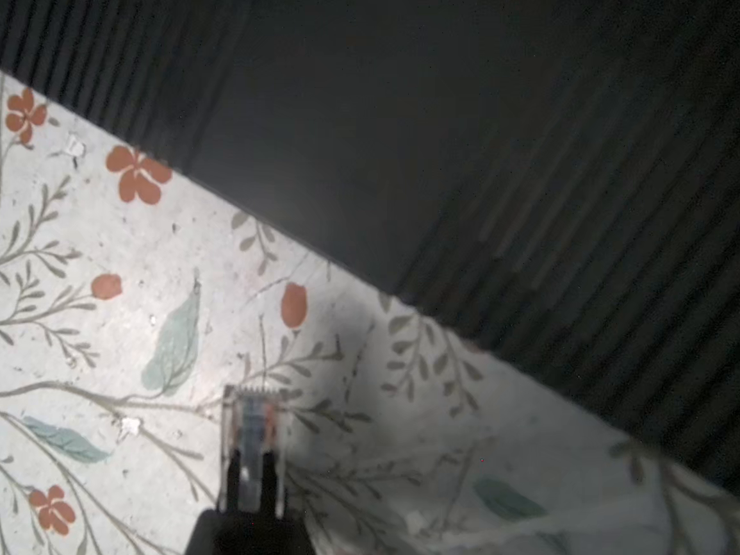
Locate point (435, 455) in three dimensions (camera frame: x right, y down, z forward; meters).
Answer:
(0.013, 0.036, 0.098)

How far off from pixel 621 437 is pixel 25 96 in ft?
0.493

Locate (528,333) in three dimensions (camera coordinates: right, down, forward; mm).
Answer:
(21, 7, 68)

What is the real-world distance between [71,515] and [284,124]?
0.389ft

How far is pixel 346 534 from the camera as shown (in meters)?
0.101

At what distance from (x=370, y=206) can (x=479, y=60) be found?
23 millimetres

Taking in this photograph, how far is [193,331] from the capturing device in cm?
9.7

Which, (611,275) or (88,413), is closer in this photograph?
(611,275)

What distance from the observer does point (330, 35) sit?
6.5 centimetres

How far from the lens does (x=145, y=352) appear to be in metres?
0.098

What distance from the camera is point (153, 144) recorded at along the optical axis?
0.067m

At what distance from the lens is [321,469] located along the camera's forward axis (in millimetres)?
100

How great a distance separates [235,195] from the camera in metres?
0.068

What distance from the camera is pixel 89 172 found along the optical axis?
94 millimetres

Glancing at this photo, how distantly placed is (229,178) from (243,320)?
3.8cm

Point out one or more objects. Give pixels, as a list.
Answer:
- clear plug [254,440]
